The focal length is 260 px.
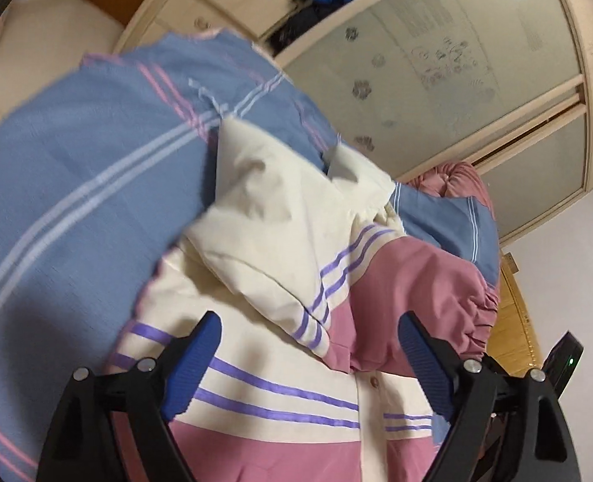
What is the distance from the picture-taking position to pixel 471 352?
19.3cm

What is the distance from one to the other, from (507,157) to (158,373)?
1543 millimetres

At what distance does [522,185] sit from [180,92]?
68.62 inches

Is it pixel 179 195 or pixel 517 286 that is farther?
pixel 517 286

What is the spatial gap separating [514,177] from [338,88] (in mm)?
1142

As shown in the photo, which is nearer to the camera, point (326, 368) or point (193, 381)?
point (193, 381)

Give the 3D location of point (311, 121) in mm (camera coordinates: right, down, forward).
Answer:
(34, -296, 586)

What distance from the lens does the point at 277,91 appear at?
19.79 inches

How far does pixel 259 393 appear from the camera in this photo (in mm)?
145

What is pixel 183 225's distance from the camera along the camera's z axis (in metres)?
0.19

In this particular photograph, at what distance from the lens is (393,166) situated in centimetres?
112.2

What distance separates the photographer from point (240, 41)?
52.4 centimetres

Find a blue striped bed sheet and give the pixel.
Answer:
[66,187]

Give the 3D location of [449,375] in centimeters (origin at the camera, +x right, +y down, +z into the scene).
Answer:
(5.1, 4.5, 6.6)

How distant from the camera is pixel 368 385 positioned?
10.13 inches

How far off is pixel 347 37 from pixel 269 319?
37.34 inches

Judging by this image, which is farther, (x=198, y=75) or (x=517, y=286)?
(x=517, y=286)

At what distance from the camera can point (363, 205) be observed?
422 mm
